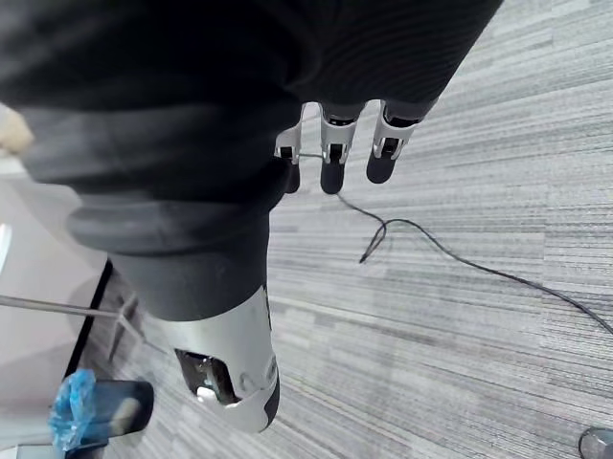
[request] What is the distance between the camera and the spot at column 507, row 101? Answer in centimetres. Answer in a sentence.
[reply] In camera coordinates, the spot at column 507, row 101 has a depth of 67.9 cm.
[request] What distance separates the spot at column 81, row 324 from the camera? Answer in centimetres. Answer in a sentence.
[reply] From where the picture was taken, the spot at column 81, row 324 is about 166.6 cm away.
[request] distance camera the spot at column 389, row 217
Answer in centimetres. Answer in a sentence.
[reply] The camera depth at the spot at column 389, row 217 is 77.4 cm.
[request] Depth of the spot at column 607, row 328 from the viewer? Answer in centimetres. Answer in a sentence.
[reply] From the viewpoint of this photo, the spot at column 607, row 328 is 45.5 cm away.
[request] If I'm looking through this camera, how far away is the spot at column 250, row 243? Answer in centimetres. Answer in a sentence.
[reply] The spot at column 250, row 243 appears at a camera distance of 6.1 cm.
[request] Need depth of the spot at column 453, row 191 from the camera. Answer in centimetres. Answer in a sentence.
[reply] In this image, the depth of the spot at column 453, row 191 is roughly 68.8 cm.
